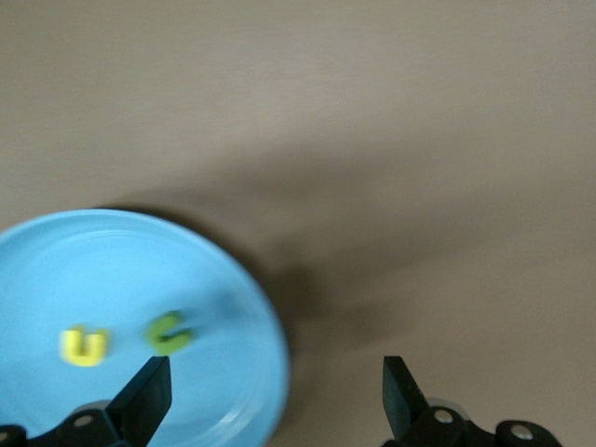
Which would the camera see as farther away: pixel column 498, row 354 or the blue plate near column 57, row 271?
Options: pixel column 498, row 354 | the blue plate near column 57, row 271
pixel column 498, row 354
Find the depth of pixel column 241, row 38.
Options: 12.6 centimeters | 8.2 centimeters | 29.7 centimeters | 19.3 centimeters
19.3 centimeters
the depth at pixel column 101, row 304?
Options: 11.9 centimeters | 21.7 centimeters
21.7 centimeters
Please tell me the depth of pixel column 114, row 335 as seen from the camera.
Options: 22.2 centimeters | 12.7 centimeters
22.2 centimeters
